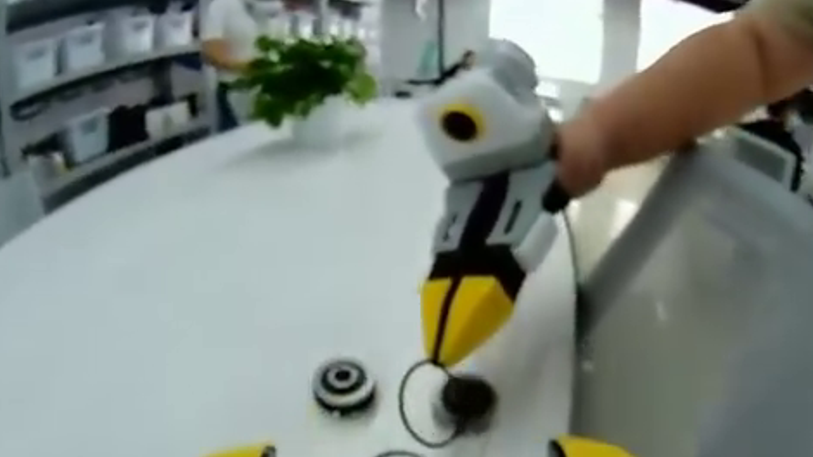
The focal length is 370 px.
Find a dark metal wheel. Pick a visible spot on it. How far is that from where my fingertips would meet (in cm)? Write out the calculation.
Where the fingertips would meet: at (414, 448), depth ~ 11.6 cm
Dark metal wheel: at (467, 400), depth ~ 21.9 cm
Forward = object depth - fingertip depth = 21.9 - 11.6 = 10.3 cm
Right of the fingertips ~ 3.6 cm
Down from the fingertips ~ 1.9 cm
Straight-line distance = sqrt(forward**2 + right**2 + down**2) = sqrt(10.3**2 + 3.6**2 + 1.9**2) = 11.1 cm
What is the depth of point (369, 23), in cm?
358.0
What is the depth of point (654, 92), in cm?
22.3
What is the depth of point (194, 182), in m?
0.684
